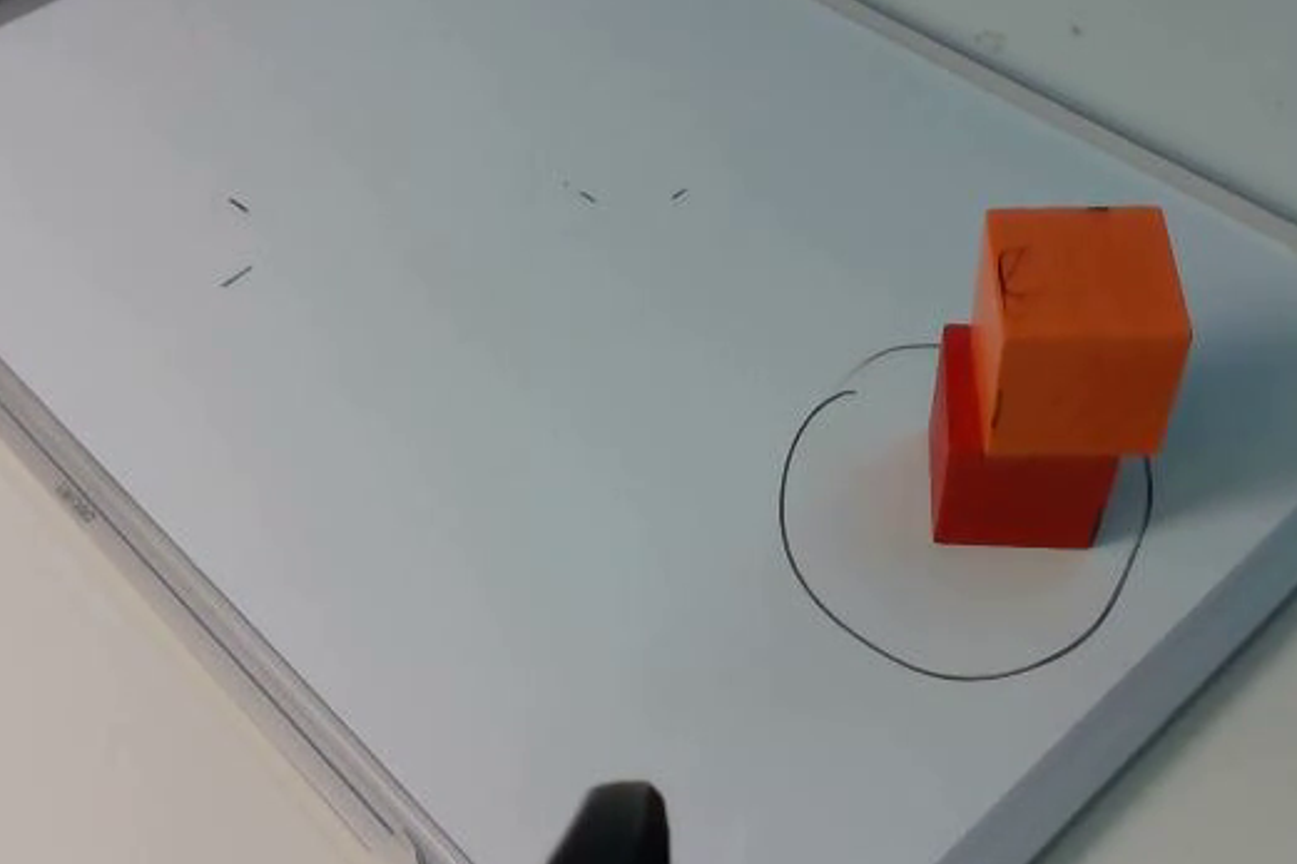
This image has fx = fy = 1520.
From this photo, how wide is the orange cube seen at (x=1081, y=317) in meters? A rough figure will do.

approximately 0.06 m

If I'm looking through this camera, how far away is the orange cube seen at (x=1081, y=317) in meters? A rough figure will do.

approximately 0.40 m

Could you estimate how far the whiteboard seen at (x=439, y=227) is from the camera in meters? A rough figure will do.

approximately 0.59 m

